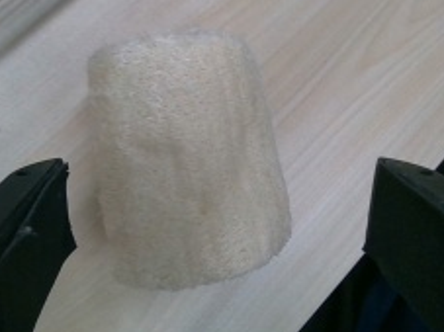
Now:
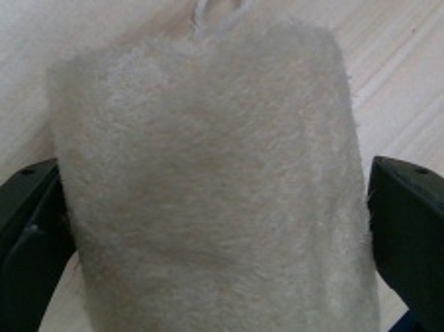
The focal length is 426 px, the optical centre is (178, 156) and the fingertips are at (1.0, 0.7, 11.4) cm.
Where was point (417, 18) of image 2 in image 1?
[325, 54]
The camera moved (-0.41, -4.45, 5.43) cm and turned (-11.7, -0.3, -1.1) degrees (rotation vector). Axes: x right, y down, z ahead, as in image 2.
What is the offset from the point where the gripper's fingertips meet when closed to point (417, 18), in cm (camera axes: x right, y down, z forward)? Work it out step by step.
Same point in image 1: (325, 54)
Lens distortion: small
With the camera's turn undone = (325, 54) rotated by (11.7, 0.3, 1.1) degrees = (341, -41)
Parallax in x = 341 − 417 = -76 px
Pixels from centre = 341 − 178 = 163 px
Depth = (focal length × move right − pixels from centre × move ahead) ÷ parallax = (426 × (-0.41) − 163 × 5.43) ÷ (-76) = (-174.66 − 885.09) ÷ (-76) = -1059.75 ÷ (-76) = 13.9 cm
Right of the camera = (x − centre x) × depth ÷ focal length = (417 − 178) × 13.9 ÷ 426 = 7.8 cm
Down from the camera = (y − centre y) × depth ÷ focal length = (18 − 156) × 13.9 ÷ 426 = -4.5 cm
Offset = (right, down, depth) − fingertips = (7.8, -4.5, 13.9) − (1.0, 0.7, 11.4) = (6.8, -5.2, 2.5) cm
Would closing now pinch that exact spot? no
